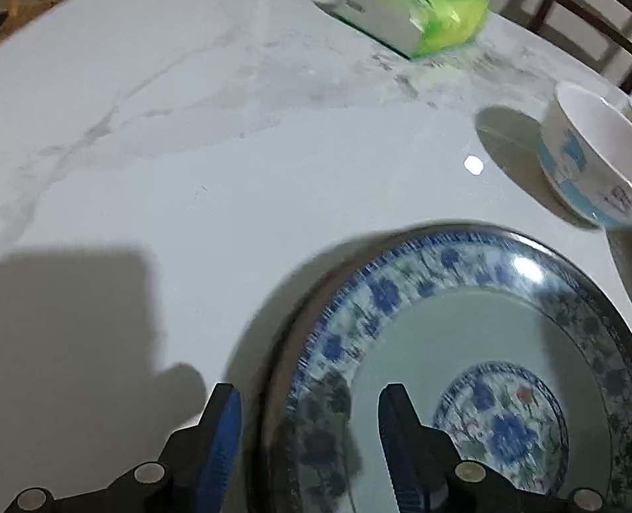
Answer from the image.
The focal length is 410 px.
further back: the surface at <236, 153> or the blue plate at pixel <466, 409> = surface at <236, 153>
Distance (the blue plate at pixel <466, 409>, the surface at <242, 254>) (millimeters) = 120
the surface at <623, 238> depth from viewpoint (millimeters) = 262
